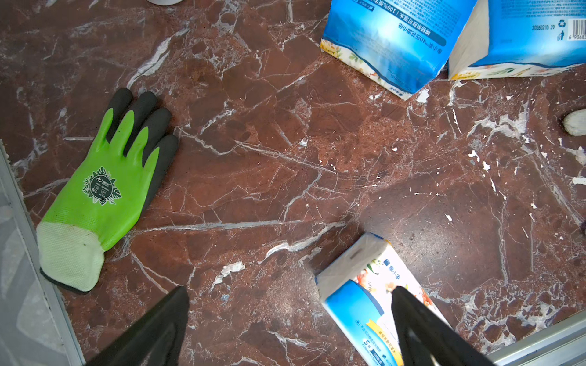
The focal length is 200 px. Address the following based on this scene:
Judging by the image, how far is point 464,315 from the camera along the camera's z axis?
0.276 meters

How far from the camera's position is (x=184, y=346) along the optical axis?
270 millimetres

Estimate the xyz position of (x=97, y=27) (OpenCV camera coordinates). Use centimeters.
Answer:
(-26.0, -19.4, 27.5)

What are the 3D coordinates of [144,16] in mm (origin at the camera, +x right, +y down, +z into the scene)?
(-198, -208, 275)

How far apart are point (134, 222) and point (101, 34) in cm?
24.1

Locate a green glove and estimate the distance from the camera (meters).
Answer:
[104,187], 0.254 meters

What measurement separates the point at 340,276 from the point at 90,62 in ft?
1.341

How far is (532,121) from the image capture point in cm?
28.1

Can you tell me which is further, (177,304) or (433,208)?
(433,208)

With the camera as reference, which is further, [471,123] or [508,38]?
[471,123]

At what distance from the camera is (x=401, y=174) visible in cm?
27.8

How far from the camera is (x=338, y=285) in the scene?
0.706 ft

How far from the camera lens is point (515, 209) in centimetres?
27.9

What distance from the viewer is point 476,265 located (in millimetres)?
277

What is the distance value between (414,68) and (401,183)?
0.130 metres

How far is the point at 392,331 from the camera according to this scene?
0.660 feet

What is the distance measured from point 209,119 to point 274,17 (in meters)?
0.156

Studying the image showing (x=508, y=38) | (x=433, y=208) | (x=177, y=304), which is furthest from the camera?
(x=433, y=208)
